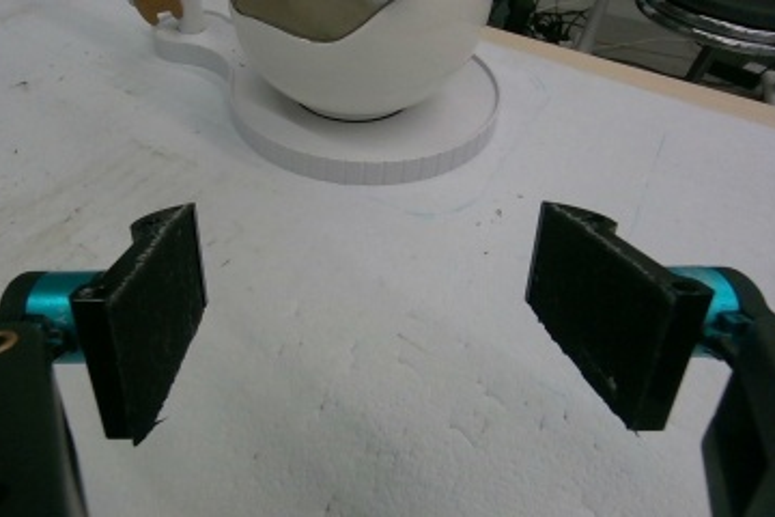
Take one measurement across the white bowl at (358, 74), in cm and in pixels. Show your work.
True size ≈ 10.7 cm
Edges: (252, 60), (466, 60)
Size in pixels = 466 − 252 = 214 px
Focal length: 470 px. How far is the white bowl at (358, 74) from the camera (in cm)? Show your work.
Depth = focal length × true size / size in pixels = 470 × 10.7 / 214 = 23.5 cm
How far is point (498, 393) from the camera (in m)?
0.171
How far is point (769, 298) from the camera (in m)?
0.200
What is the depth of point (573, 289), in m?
0.097
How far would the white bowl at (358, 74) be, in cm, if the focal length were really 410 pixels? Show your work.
Depth = focal length × true size / size in pixels = 410 × 10.7 / 214 = 20.5 cm
